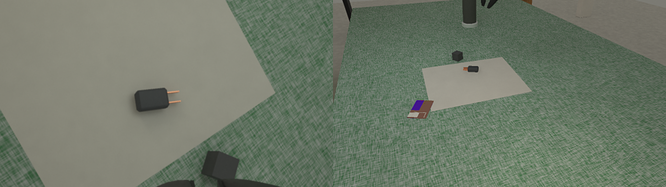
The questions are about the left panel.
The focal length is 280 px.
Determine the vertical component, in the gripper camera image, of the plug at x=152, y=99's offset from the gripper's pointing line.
1 cm up.
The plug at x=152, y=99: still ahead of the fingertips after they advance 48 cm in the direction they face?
No.
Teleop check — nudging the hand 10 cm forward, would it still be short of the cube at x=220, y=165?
Yes.
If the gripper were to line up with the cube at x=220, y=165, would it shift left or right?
Right.
